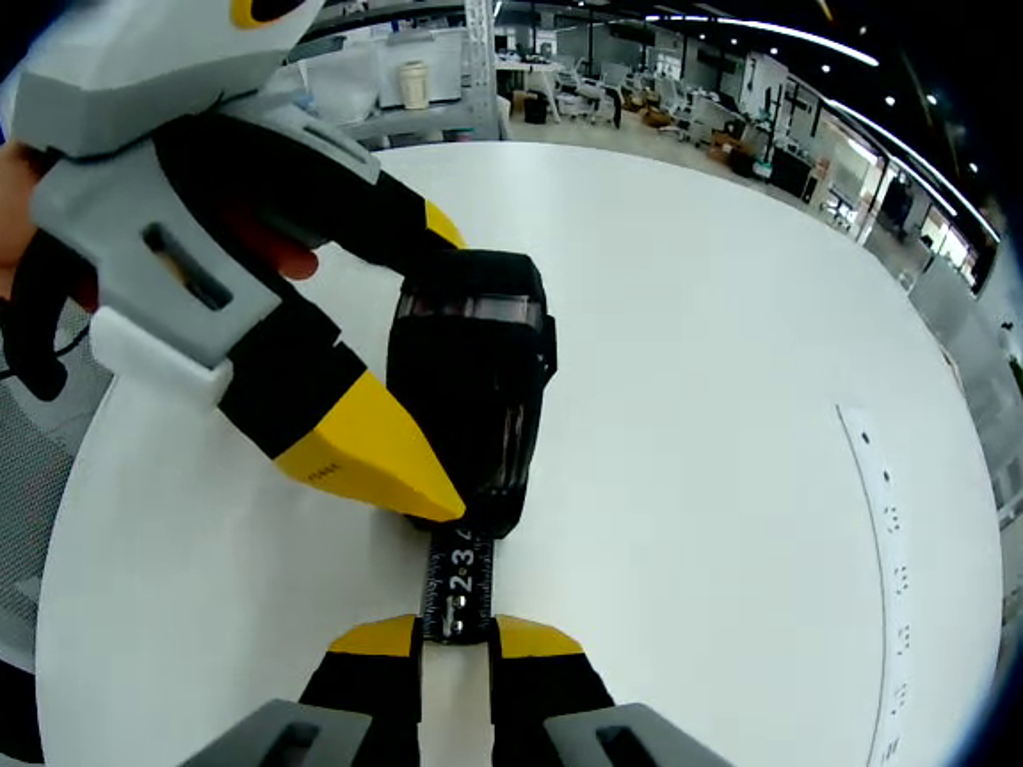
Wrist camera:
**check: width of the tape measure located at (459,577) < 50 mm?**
yes

